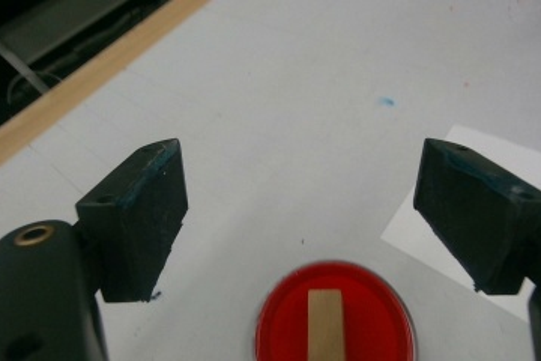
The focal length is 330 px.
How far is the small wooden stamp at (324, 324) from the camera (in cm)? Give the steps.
Physical size ≈ 1.5 cm
Opposite edges: (308, 324), (343, 324)
Size in the image = 343 − 308 = 35 px
Distance from the camera = focal length × physical size ÷ size in the image = 330 × 1.5 ÷ 35 = 14.1 cm
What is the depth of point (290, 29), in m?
0.330
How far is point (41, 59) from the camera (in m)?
1.364
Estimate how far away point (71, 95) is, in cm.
37.6
